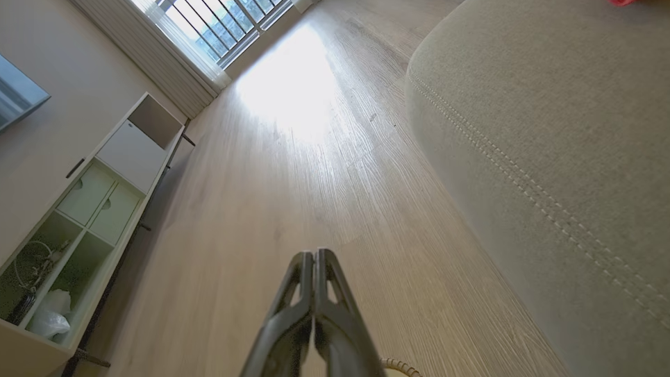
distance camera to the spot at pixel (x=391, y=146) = 1.0 meters
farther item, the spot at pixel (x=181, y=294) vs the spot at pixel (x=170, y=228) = the spot at pixel (x=170, y=228)
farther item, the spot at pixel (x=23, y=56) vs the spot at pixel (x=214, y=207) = the spot at pixel (x=23, y=56)
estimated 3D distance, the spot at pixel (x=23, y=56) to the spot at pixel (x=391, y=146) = 2.6 meters
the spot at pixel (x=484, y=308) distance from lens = 0.5 meters
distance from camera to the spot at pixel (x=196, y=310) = 1.1 meters
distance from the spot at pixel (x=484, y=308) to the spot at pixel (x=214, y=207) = 1.3 meters
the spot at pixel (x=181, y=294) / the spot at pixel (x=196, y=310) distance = 0.2 meters
